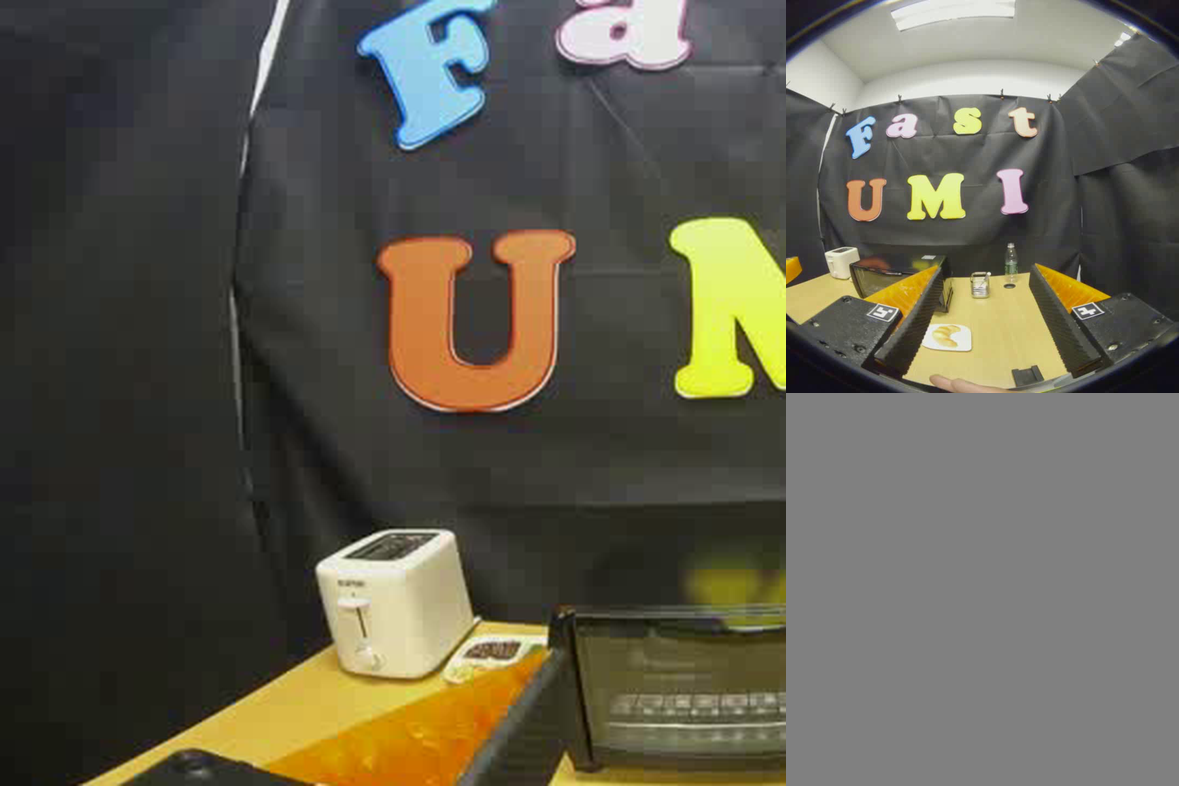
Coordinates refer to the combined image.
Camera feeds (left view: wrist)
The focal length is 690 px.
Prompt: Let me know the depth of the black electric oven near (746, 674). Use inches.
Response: 17.2

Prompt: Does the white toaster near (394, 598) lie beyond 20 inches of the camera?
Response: Yes

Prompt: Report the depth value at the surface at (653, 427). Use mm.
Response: 928

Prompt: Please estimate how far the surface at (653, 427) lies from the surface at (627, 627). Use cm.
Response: 52.9

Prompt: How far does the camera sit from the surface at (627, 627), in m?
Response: 0.465

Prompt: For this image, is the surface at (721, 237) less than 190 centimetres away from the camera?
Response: Yes

